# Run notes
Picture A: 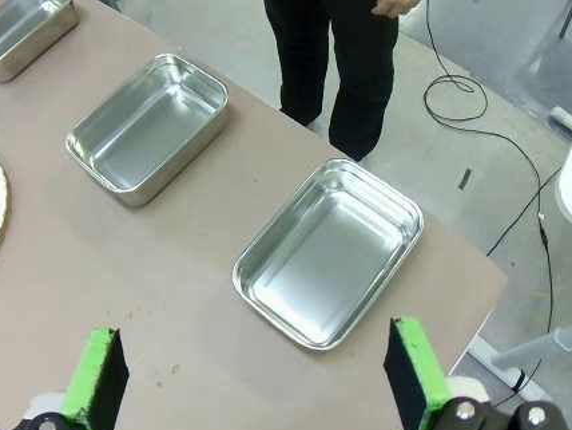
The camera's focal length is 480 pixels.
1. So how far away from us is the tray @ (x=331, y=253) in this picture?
52.7 cm
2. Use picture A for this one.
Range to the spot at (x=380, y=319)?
49.4 cm
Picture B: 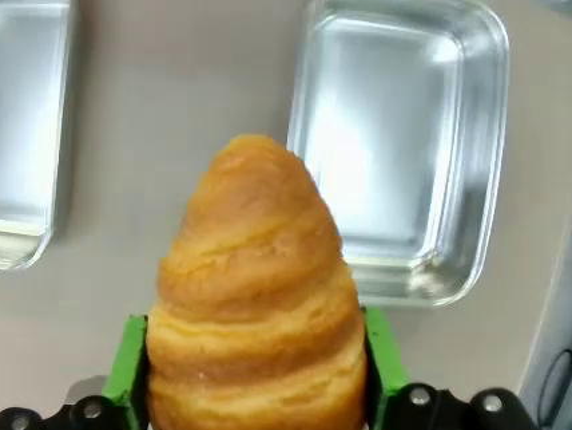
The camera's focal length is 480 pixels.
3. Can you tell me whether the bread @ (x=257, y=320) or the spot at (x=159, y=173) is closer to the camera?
The bread @ (x=257, y=320)
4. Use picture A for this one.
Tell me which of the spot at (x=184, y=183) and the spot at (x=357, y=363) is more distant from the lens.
The spot at (x=184, y=183)
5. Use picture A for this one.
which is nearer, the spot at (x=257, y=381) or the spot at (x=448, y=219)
The spot at (x=257, y=381)
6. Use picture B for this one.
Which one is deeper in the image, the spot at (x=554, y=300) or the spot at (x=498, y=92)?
The spot at (x=554, y=300)
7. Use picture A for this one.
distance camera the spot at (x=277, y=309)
50.2 cm
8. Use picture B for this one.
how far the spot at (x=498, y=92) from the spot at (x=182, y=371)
24.5 cm
